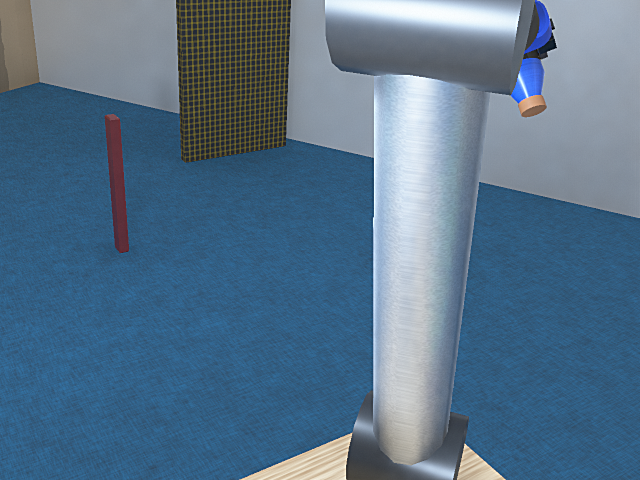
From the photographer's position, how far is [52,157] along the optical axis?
3.218m

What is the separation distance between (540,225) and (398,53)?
265.7 centimetres

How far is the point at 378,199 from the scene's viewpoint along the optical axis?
42.8 cm

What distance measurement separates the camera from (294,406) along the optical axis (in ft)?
6.036

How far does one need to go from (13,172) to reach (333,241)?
1.393 meters

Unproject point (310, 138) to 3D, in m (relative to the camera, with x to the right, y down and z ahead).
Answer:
(-0.045, -0.484, 3.547)

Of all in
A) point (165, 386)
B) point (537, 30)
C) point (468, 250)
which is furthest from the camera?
point (165, 386)

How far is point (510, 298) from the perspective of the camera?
2.364 meters

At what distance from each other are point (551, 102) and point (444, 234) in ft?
8.986

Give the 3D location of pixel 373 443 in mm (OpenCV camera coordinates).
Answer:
(43, 164, 600)

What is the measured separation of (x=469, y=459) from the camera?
0.787 m

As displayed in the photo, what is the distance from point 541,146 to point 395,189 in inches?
110.52

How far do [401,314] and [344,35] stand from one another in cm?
19.6

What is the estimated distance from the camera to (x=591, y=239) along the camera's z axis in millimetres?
2783

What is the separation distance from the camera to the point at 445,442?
591 millimetres

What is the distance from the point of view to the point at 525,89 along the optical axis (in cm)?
85.8

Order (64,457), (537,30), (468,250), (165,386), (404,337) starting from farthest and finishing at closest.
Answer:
(165,386), (64,457), (537,30), (404,337), (468,250)

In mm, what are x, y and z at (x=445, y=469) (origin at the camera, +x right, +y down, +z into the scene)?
(98, 180, 583)

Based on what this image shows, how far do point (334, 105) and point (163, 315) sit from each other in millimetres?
1595

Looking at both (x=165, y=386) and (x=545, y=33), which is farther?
(x=165, y=386)

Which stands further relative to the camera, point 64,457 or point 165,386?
point 165,386

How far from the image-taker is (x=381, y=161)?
0.406 metres

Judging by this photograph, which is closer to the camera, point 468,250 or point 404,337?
point 468,250
